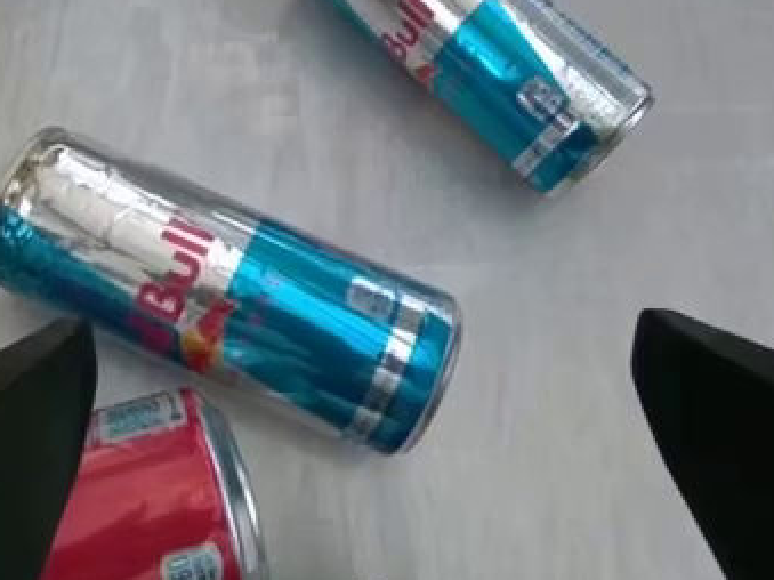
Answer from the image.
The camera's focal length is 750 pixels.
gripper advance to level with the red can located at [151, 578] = 0.03 m.
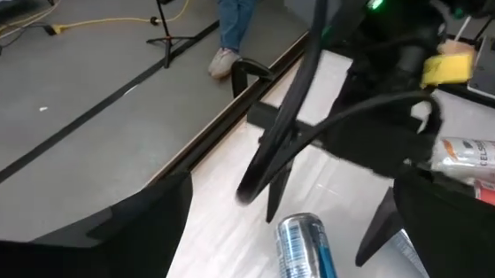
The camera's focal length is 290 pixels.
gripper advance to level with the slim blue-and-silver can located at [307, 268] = 0.10 m.
